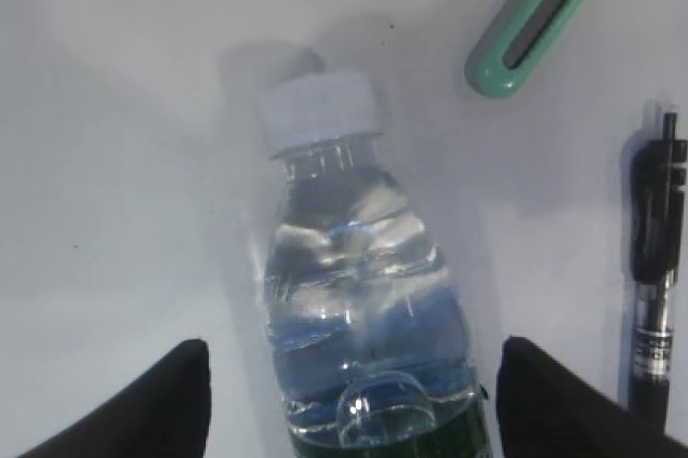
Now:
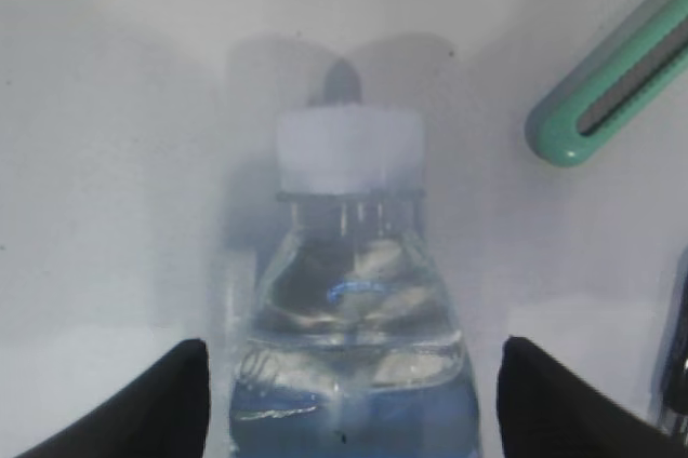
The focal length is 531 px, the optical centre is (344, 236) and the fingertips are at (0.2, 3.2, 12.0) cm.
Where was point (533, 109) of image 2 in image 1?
[468, 57]
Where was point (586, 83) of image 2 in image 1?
[504, 29]
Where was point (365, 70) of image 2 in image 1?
[328, 54]
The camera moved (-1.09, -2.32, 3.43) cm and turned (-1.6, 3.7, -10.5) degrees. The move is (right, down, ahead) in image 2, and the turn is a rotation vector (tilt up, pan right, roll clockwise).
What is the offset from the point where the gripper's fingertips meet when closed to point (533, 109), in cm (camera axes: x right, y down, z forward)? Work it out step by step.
In image 1: (468, 57)
Lens distortion: small
Corrected for the turn = (468, 57) rotated by (1.6, -3.7, 10.5) degrees = (465, 66)
Shift in x = 465 - 533 = -68 px
Pixels from centre = 465 - 344 = 121 px
Depth = (focal length × move right - pixels from centre × move ahead) / shift = (531 × (-1.09) - 121 × 3.43) / (-68) = (-578.79 - 415.03) / (-68) = -993.82 / (-68) = 14.6 cm
Right of the camera = (x - centre x) × depth / focal length = (533 - 344) × 14.6 / 531 = 5.2 cm
Down from the camera = (y - centre y) × depth / focal length = (109 - 236) × 14.6 / 531 = -3.5 cm
Offset = (right, down, depth) - fingertips = (5.2, -3.5, 14.6) - (0.2, 3.2, 12.0) = (5.0, -6.7, 2.6) cm
Would the fingertips close on that exact spot? no
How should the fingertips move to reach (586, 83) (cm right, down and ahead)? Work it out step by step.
In image 1: (504, 29)
Lens distortion: small
Corrected for the turn = (504, 29) rotated by (1.6, -3.7, 10.5) degrees = (505, 45)
Shift in x = 505 - 586 = -81 px
Pixels from centre = 505 - 344 = 161 px
Depth = (focal length × move right - pixels from centre × move ahead) / shift = (531 × (-1.09) - 161 × 3.43) / (-81) = (-578.79 - 552.23) / (-81) = -1131.02 / (-81) = 14.0 cm
Right of the camera = (x - centre x) × depth / focal length = (586 - 344) × 14.0 / 531 = 6.4 cm
Down from the camera = (y - centre y) × depth / focal length = (83 - 236) × 14.0 / 531 = -4.0 cm
Offset = (right, down, depth) - fingertips = (6.4, -4.0, 14.0) - (0.2, 3.2, 12.0) = (6.2, -7.2, 2.0) cm
Would the fingertips close on that exact spot? no
